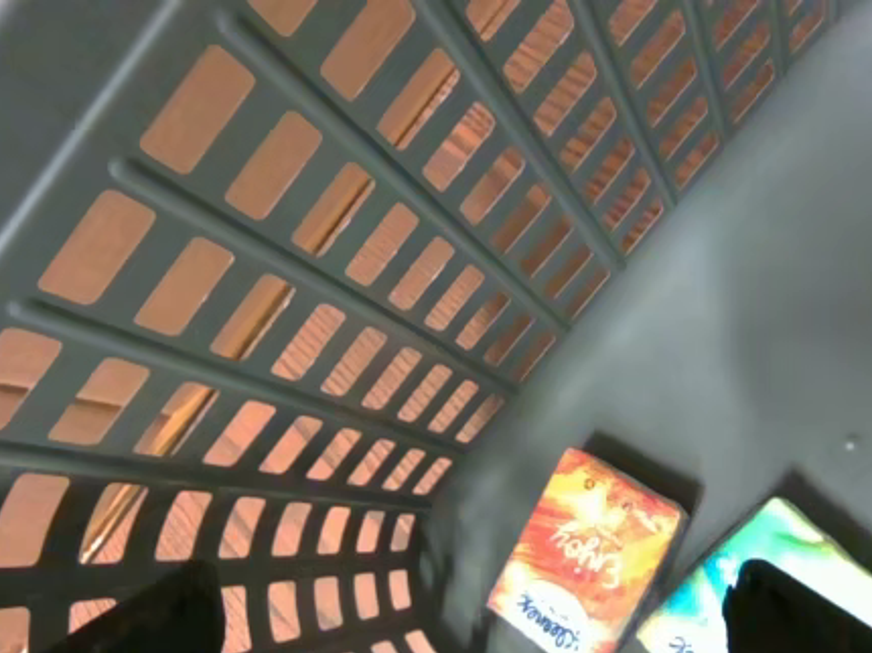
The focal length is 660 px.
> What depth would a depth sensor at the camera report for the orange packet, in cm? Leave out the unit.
25.3
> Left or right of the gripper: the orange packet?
right
